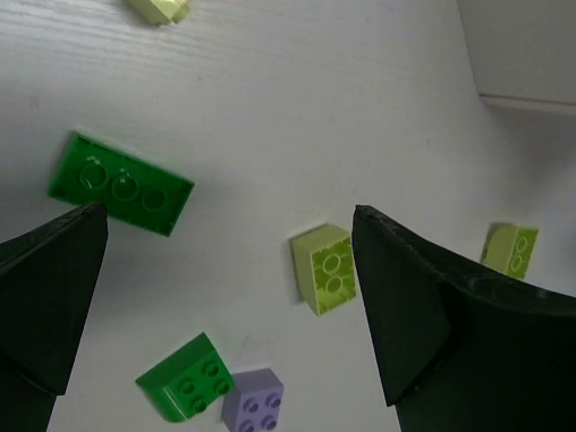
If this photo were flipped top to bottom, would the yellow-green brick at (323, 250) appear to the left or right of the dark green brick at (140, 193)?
Right.
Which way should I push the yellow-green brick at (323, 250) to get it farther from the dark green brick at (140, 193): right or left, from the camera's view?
Right.
